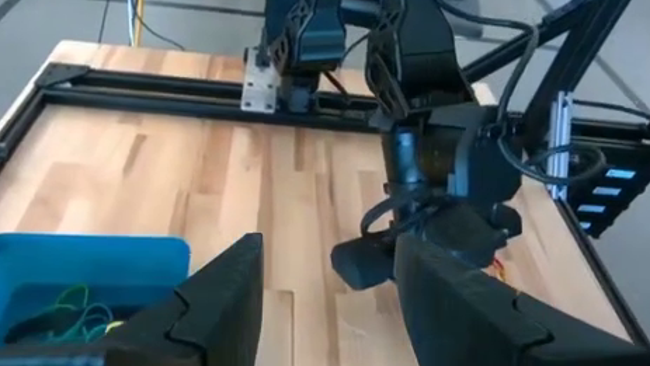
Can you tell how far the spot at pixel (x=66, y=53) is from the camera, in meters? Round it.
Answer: 0.72 meters
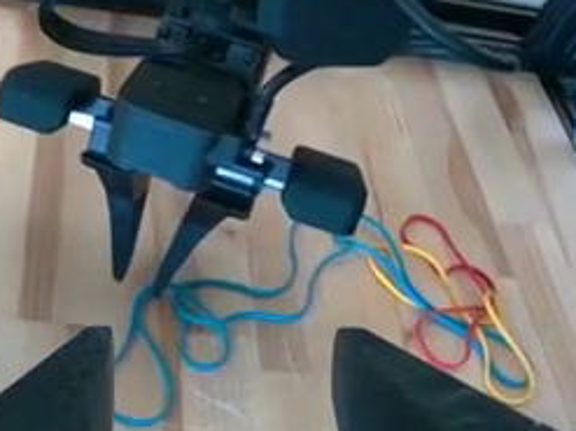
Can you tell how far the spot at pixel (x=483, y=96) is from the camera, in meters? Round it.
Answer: 0.63 meters
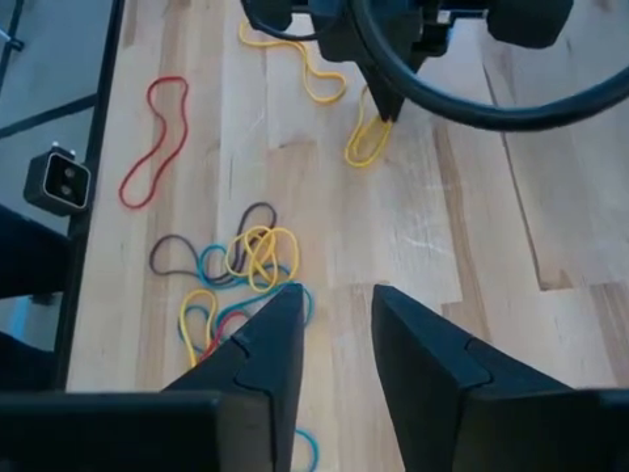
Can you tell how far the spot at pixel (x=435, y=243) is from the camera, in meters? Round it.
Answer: 0.28 meters
